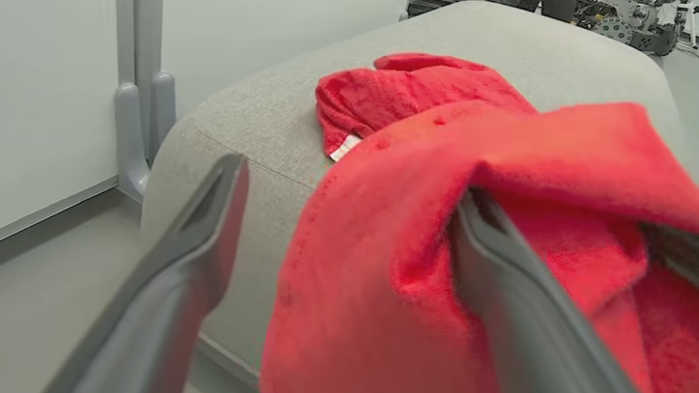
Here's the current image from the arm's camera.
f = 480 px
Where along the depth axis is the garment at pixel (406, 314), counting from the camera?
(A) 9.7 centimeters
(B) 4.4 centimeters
(A)
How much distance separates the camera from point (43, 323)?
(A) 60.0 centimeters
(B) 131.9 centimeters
(A)
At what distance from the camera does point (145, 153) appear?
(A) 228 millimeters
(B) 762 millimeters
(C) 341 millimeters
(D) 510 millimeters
(B)
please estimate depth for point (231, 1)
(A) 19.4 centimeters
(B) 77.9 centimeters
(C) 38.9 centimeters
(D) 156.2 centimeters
(B)
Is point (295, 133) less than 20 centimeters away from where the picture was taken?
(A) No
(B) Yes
(A)
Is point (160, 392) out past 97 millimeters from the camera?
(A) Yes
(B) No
(B)
